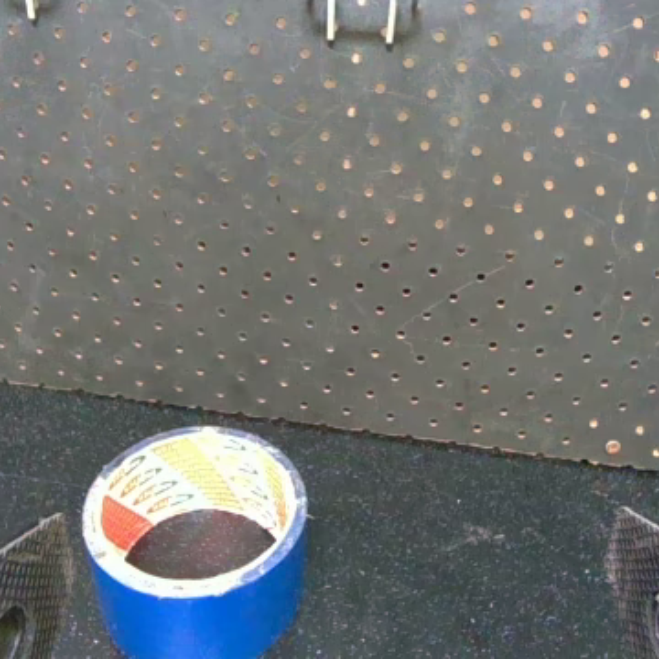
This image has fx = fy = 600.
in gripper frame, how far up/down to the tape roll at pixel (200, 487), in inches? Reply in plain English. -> You'd move 5.4 inches down.
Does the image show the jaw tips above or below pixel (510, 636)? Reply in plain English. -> In the image, the jaw tips are above pixel (510, 636).
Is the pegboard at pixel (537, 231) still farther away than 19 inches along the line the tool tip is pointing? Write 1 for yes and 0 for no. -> 0
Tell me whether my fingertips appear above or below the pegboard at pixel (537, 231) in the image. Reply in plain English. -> The fingertips appear below the pegboard at pixel (537, 231) in the image.
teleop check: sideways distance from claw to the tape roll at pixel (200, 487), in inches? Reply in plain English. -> Something like 2.9 inches to the left.
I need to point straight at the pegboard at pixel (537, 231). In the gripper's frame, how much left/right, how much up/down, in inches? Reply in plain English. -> The gripper should go 3.8 inches to the right and 1.0 inches down.
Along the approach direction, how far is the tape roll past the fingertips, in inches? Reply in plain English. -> The tape roll is 6.1 inches ahead.
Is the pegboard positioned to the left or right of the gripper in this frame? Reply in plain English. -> I'd say right.
